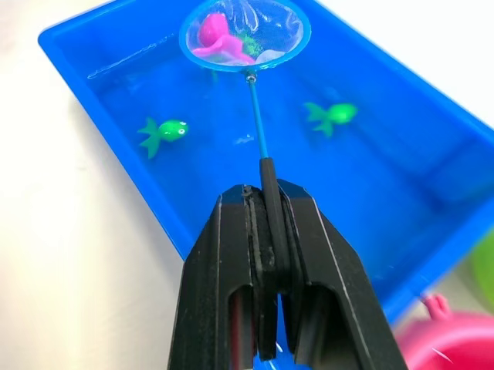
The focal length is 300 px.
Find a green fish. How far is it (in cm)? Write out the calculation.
Pixel: (172, 130)
Edges: (140, 145), (175, 119)
Apparent span = √((175 - 140)² + (145 - 119)²) = 44 px
True span ≈ 3.5 cm
Depth = focal length · true span / apparent span = 300 · 3.5 / 44 = 23.9 cm
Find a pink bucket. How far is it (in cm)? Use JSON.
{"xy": [453, 341], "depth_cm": 13.8}
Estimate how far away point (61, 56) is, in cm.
21.7
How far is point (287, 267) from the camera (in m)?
0.063
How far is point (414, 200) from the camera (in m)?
0.212
